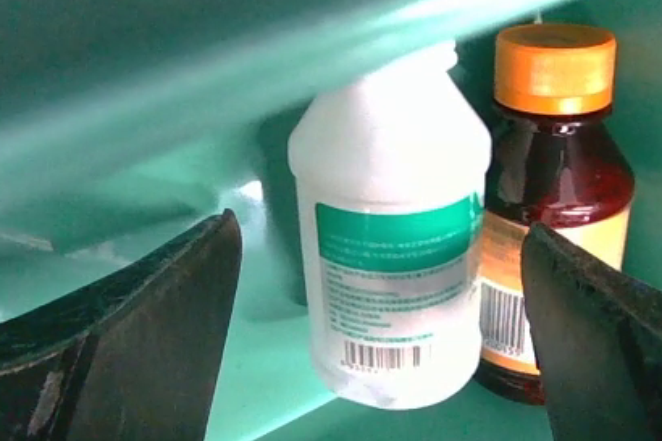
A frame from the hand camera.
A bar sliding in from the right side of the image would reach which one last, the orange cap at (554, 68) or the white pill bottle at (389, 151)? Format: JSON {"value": "the white pill bottle"}
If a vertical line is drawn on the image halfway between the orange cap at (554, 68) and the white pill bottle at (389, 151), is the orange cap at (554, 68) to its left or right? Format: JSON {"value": "right"}
